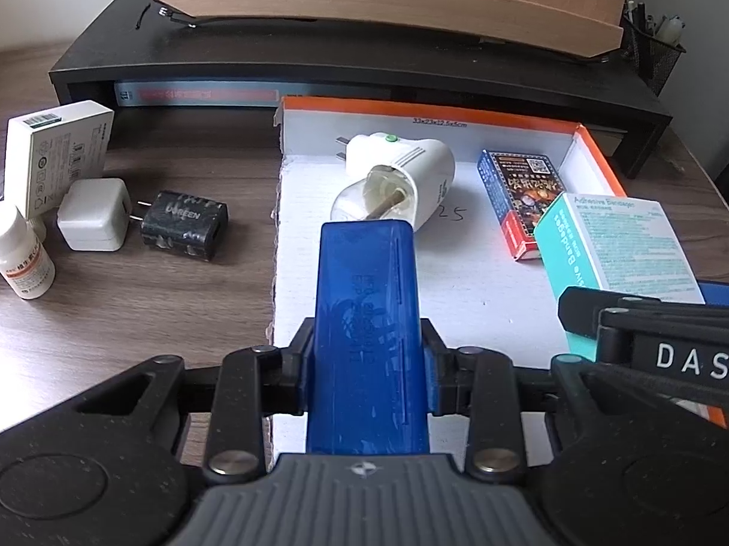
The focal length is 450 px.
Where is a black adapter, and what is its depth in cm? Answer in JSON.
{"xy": [183, 225], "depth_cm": 24.1}
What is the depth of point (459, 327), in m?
0.241
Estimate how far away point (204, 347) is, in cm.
21.7
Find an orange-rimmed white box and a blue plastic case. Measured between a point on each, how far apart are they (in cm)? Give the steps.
Orange-rimmed white box: pixel (429, 114), depth ~ 29.9 cm
Blue plastic case: pixel (366, 327), depth ~ 12.3 cm
Difference across the image ~ 11.4 cm
Depth difference = 29.9 - 12.3 = 17.6 cm
Distance = sqrt(difference across the image**2 + depth difference**2) = sqrt(11.4**2 + 17.6**2) = 21.0 cm
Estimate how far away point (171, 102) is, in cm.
33.7
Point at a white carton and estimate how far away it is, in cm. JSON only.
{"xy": [57, 159], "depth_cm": 21.8}
